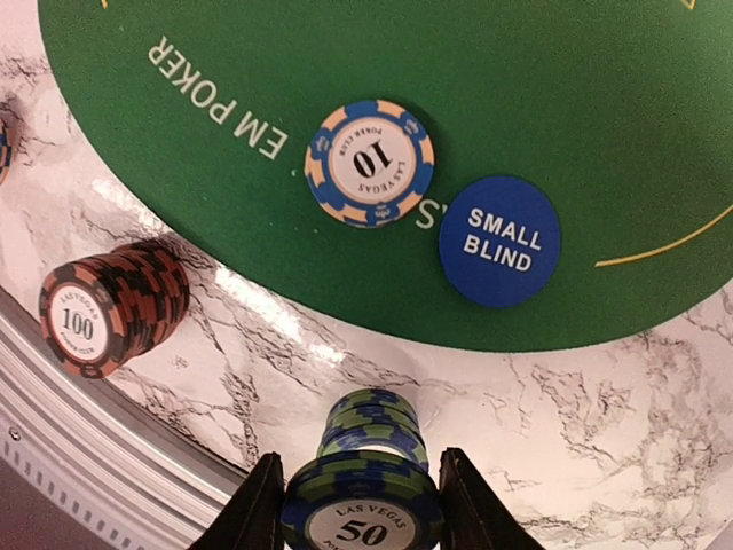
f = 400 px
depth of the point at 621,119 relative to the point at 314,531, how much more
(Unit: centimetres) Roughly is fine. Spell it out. Five centimetres.
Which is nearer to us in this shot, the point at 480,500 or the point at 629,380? The point at 480,500.
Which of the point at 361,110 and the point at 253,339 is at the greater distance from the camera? The point at 253,339.
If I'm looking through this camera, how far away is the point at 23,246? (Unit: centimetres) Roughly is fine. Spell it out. Fifteen centimetres.
